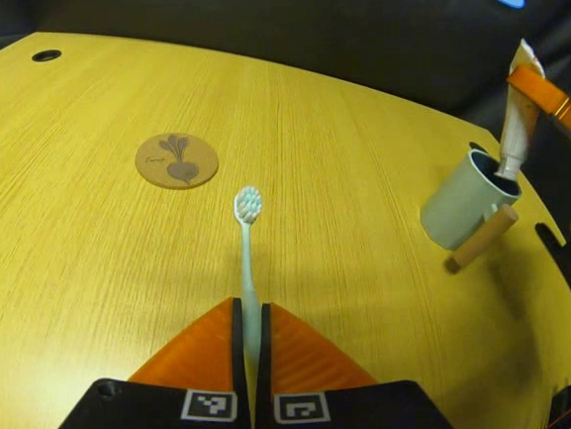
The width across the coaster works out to 3.3 in.
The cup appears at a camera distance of 10.1 in.
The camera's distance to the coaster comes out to 12.1 in.
